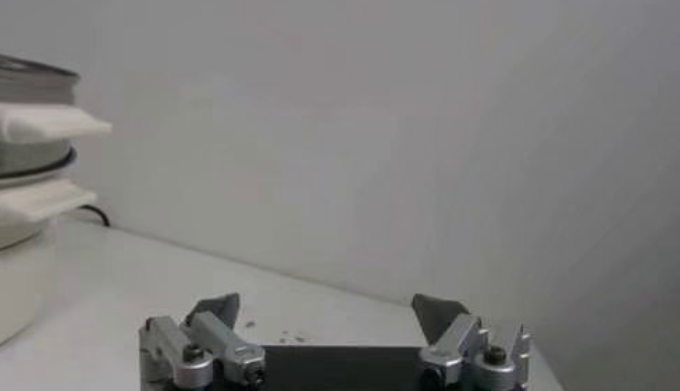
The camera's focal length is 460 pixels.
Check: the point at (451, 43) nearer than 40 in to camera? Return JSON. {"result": true}
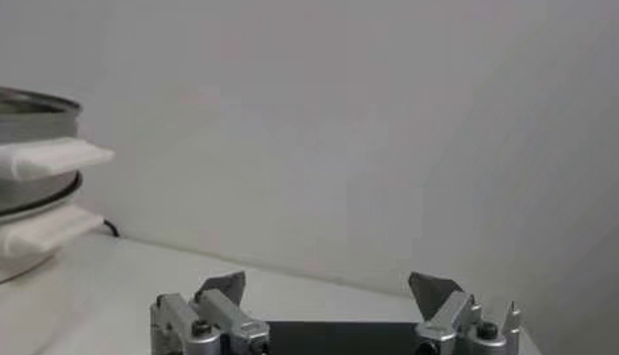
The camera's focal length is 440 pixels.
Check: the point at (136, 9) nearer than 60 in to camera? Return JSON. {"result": true}
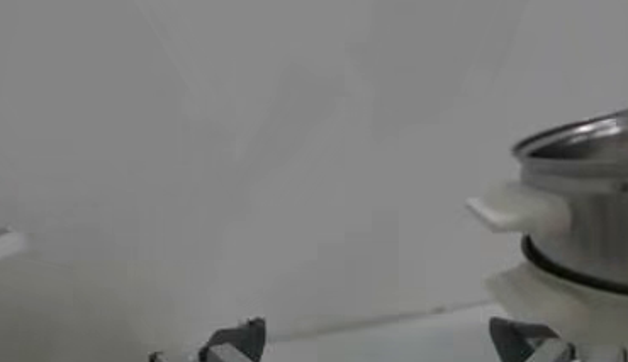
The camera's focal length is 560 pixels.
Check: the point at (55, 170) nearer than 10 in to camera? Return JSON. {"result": false}
